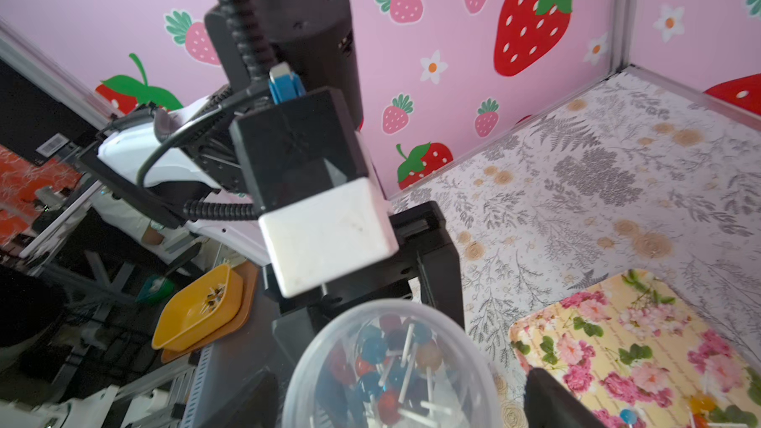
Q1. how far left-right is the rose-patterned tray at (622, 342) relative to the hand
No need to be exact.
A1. I'd say 29 cm to the right.

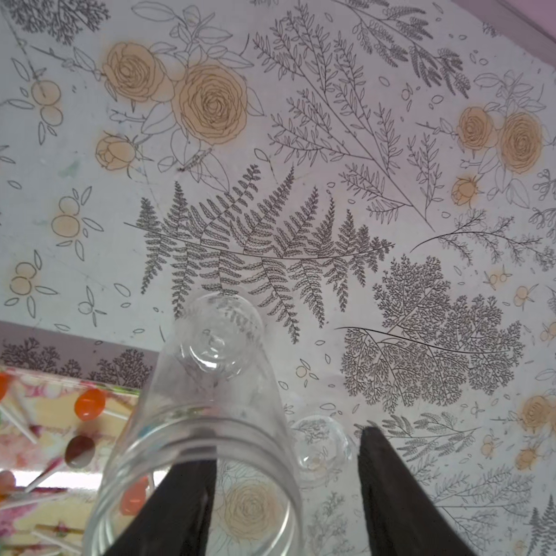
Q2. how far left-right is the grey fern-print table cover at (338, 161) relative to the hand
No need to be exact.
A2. I'd say 3 cm to the right.

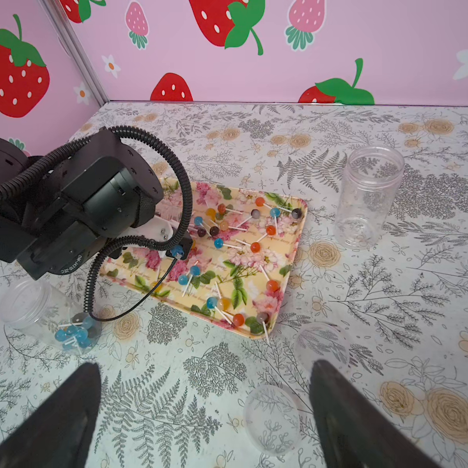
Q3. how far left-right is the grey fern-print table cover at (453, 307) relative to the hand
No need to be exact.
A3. I'd say 27 cm to the right.

